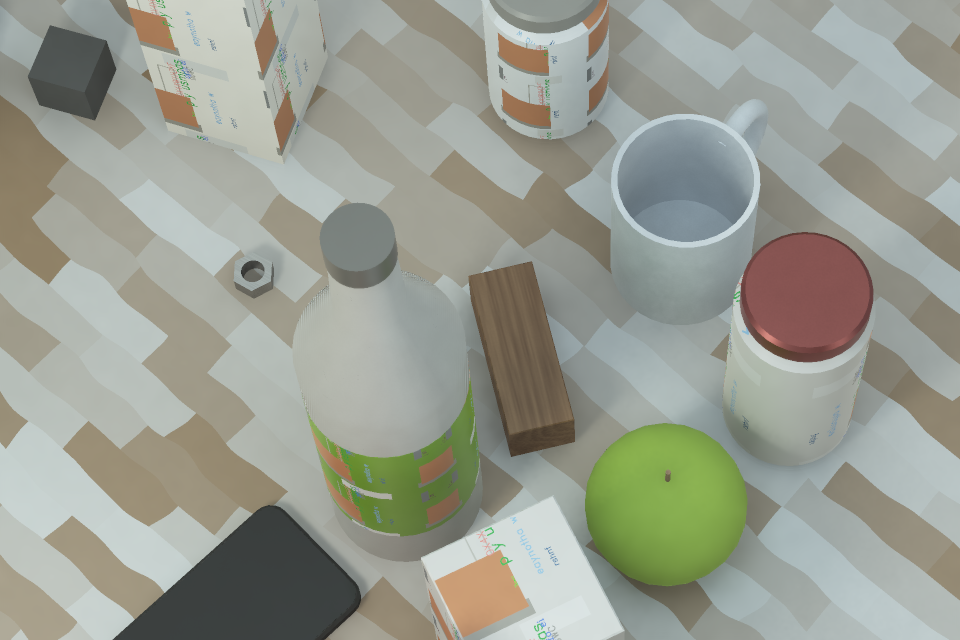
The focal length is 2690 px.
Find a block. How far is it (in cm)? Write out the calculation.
Pixel: (522, 359)
Edge pixels: (499, 269), (545, 448)
Span in the image = √((545 - 499)² + (448 - 269)²) = 185 px
True span ≈ 9.3 cm
Depth = focal length · true span / span in the image = 2690 · 9.3 / 185 = 135.2 cm
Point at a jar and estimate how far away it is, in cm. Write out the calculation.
Pixel: (797, 348)
Edge pixels: (730, 333), (863, 364)
Span in the image = √((863 - 730)² + (364 - 333)²) = 137 px
True span ≈ 6.3 cm
Depth = focal length · true span / span in the image = 2690 · 6.3 / 137 = 123.7 cm
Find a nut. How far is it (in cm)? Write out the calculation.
Pixel: (248, 265)
Edge pixels: (254, 252), (254, 297)
Span in the image = 297 - 252 = 45 px
True span ≈ 2.4 cm
Depth = focal length · true span / span in the image = 2690 · 2.4 / 45 = 143.5 cm
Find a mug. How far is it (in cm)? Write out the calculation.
Pixel: (686, 203)
Edge pixels: (611, 199), (755, 216)
Span in the image = √((755 - 611)² + (216 - 199)²) = 145 px
True span ≈ 7.0 cm
Depth = focal length · true span / span in the image = 2690 · 7.0 / 145 = 129.9 cm
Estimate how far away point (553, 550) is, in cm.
119.0
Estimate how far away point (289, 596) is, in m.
1.32
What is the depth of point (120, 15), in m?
1.46
